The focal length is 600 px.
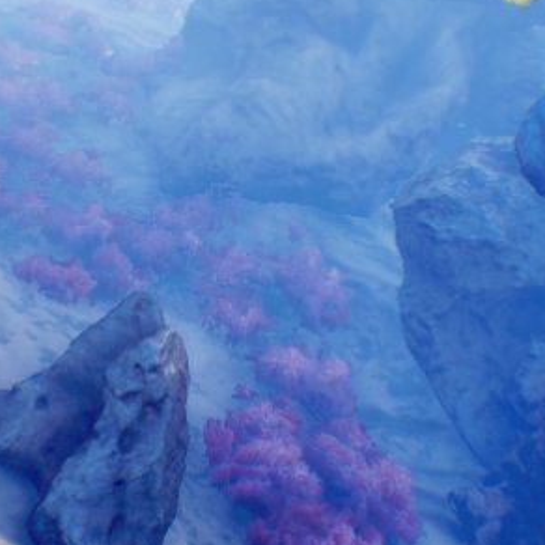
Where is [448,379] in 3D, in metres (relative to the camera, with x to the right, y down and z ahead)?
(2.86, 1.70, 10.72)

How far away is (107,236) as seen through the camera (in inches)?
487

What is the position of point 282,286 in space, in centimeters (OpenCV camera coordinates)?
(14, 22, 1258)

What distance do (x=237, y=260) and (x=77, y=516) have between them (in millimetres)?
8452

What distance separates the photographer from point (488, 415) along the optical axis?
34.6 feet

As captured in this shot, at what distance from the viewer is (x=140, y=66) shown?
55.4 ft

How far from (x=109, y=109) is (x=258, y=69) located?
4.24 m

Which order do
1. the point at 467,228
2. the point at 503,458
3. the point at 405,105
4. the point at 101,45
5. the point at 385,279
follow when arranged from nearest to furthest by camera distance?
1. the point at 503,458
2. the point at 467,228
3. the point at 385,279
4. the point at 405,105
5. the point at 101,45

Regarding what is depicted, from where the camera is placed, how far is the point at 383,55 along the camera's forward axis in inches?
626

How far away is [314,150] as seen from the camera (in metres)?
14.2

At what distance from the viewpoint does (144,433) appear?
5.50 meters

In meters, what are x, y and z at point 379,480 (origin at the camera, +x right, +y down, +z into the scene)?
(1.34, 2.67, 8.53)

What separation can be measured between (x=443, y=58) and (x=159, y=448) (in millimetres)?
13139

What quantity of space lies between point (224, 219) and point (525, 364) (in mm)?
6839

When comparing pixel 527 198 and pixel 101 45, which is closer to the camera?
pixel 527 198

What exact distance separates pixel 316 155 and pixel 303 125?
786 millimetres

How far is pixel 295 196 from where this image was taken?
48.1 ft

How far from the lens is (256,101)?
555 inches

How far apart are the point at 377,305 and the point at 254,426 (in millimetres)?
5502

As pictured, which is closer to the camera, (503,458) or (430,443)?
(503,458)

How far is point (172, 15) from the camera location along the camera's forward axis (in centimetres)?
2548

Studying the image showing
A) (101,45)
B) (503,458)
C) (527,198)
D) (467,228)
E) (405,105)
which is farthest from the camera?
(101,45)
